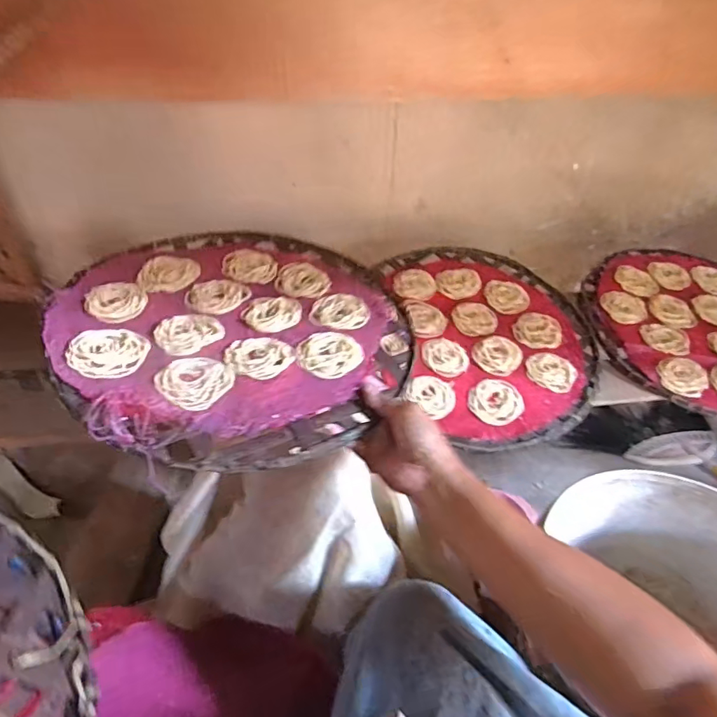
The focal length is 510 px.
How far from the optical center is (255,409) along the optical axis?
1.611ft

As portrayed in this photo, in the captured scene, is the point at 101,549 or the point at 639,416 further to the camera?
the point at 639,416

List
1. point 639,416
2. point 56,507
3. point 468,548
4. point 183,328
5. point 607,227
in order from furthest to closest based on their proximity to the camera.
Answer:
point 639,416, point 607,227, point 56,507, point 183,328, point 468,548

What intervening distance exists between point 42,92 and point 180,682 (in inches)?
33.41

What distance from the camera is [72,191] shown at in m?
0.942

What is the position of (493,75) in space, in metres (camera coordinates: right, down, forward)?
(0.213, -0.445, 0.801)

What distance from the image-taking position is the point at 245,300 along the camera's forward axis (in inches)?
25.15

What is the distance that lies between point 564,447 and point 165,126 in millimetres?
1039

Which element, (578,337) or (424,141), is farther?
(424,141)

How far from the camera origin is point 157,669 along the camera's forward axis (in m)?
0.533

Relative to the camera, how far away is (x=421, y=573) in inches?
27.13

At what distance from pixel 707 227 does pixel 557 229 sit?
330 mm

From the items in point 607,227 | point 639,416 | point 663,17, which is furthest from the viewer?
point 639,416

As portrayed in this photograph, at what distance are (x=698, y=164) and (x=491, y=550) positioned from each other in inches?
38.73

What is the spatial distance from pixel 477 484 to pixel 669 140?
0.893 m

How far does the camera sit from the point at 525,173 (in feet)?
3.283

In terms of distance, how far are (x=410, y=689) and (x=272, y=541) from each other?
0.226 meters

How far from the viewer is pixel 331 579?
60.5 cm

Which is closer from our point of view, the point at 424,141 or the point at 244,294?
the point at 244,294

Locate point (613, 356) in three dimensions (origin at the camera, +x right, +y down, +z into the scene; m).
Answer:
(0.406, -0.003, 0.810)

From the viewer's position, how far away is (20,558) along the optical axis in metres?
0.342

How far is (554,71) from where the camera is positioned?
0.818 meters

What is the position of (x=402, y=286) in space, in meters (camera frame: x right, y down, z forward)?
(0.074, -0.122, 0.869)
